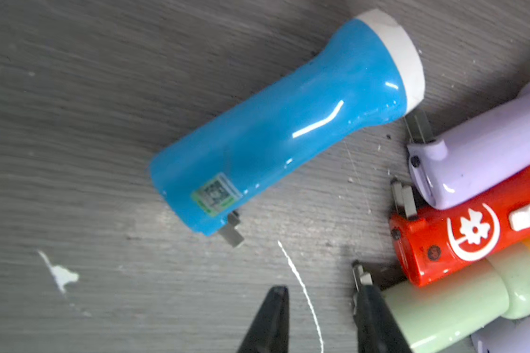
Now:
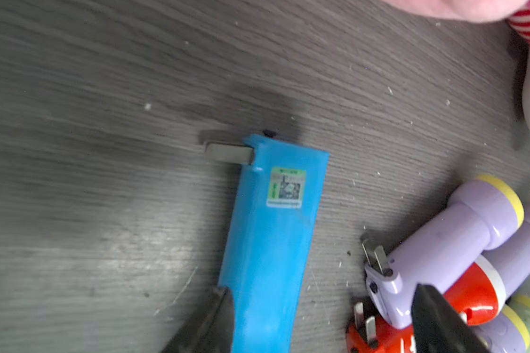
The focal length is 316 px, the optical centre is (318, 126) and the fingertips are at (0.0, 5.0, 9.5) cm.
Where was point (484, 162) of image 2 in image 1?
out of view
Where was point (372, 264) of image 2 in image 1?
[414, 138]
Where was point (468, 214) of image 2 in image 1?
out of view
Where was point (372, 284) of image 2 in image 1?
[413, 158]
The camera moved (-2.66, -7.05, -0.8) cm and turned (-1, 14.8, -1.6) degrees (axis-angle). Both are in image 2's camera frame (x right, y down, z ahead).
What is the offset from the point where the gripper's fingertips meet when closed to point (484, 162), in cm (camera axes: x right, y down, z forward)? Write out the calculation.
Match in image 1: out of view, so can't triangulate
Estimated depth ≈ 26.9 cm
Right of the camera ≈ 14.1 cm
Down from the camera ≈ 2.9 cm
Offset = (right, down, depth) − fingertips = (14.1, 2.9, 26.9) − (0.0, 5.0, 9.5) = (14.1, -2.1, 17.4) cm
Between the fingers? no
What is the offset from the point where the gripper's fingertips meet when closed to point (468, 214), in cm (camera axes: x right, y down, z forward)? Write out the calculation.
Match in image 1: out of view, so can't triangulate
Estimated depth ≈ 21.4 cm
Right of the camera ≈ 10.1 cm
Down from the camera ≈ 5.6 cm
Offset = (right, down, depth) − fingertips = (10.1, 5.6, 21.4) − (0.0, 5.0, 9.5) = (10.1, 0.6, 11.9) cm
Between the fingers? no
